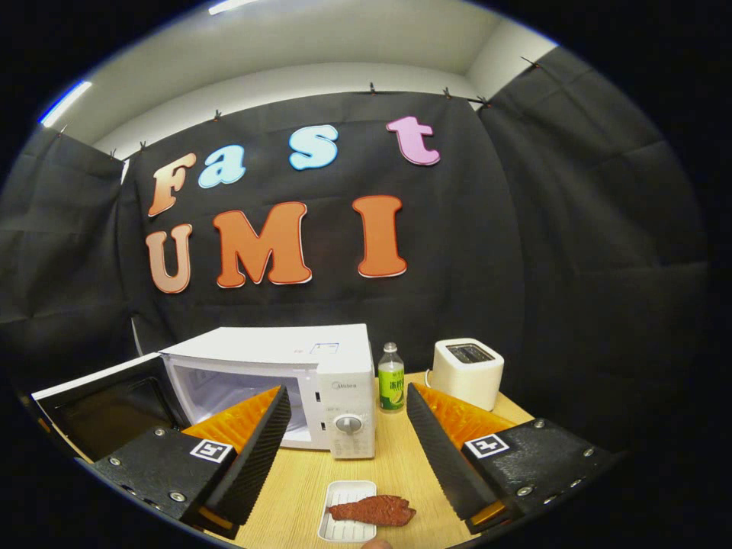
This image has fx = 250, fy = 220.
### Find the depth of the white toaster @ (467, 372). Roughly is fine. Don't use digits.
forty-five centimetres

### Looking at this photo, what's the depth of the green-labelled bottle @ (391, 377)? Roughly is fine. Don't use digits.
fifty-four centimetres

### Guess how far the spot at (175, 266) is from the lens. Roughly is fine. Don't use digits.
seventy-eight centimetres

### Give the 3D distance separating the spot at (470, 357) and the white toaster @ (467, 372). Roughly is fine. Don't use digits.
seven centimetres

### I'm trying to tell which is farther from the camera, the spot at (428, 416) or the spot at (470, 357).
the spot at (470, 357)

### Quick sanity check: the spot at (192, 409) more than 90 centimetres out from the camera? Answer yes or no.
no

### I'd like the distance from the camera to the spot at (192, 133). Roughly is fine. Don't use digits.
seventy-eight centimetres

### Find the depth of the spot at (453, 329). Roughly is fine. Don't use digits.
eighty-four centimetres

